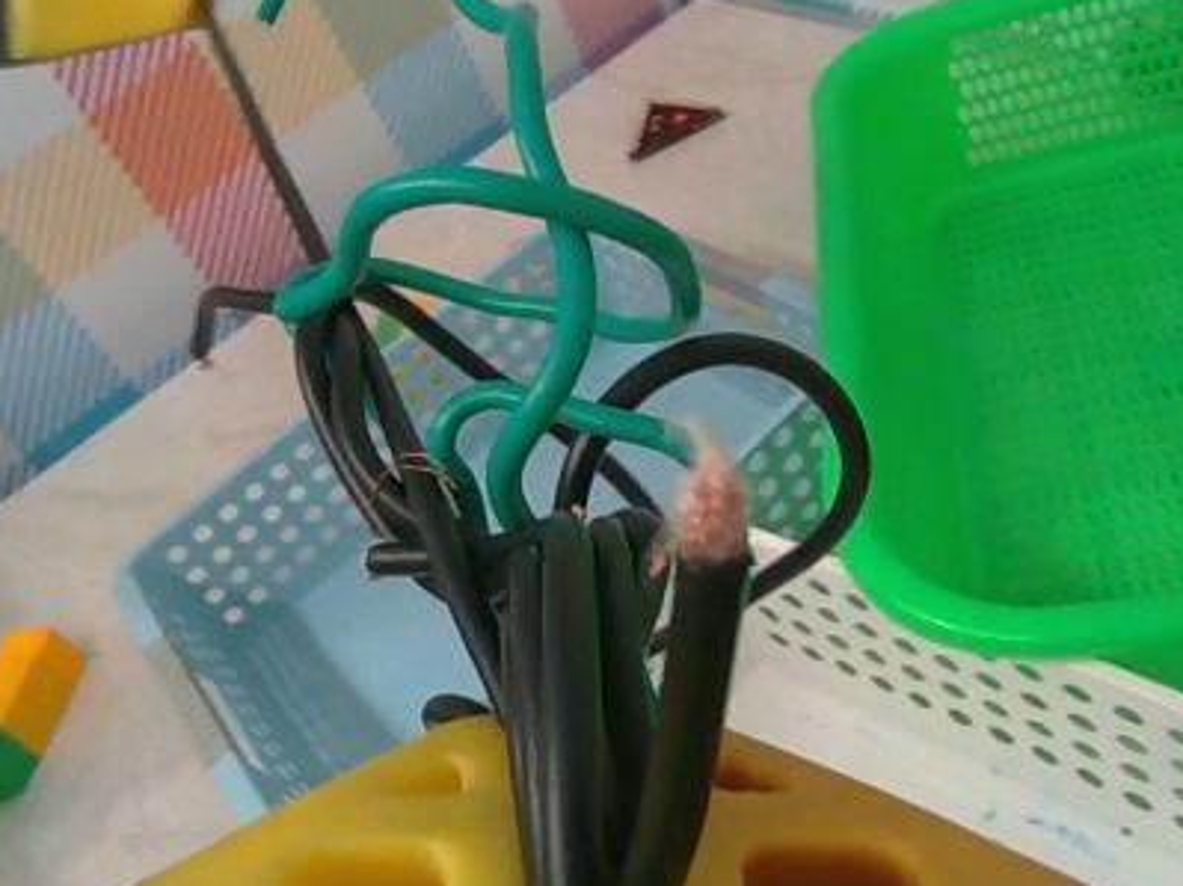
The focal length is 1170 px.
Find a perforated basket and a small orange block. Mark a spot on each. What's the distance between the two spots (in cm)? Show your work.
Perforated basket: at (1181, 211), depth ≈ 55.1 cm
Small orange block: at (22, 694), depth ≈ 57.4 cm
Offset across the image ≈ 61.1 cm
Depth offset = 57.4 − 55.1 = 2.3 cm
Distance = √(offset across the image² + depth offset²) = √(61.1² + 2.3²) = 61.1 cm
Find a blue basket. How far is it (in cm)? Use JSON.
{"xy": [300, 662], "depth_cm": 55.2}
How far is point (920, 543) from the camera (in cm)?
40.8
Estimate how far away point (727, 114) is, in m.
0.779
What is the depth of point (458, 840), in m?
0.072
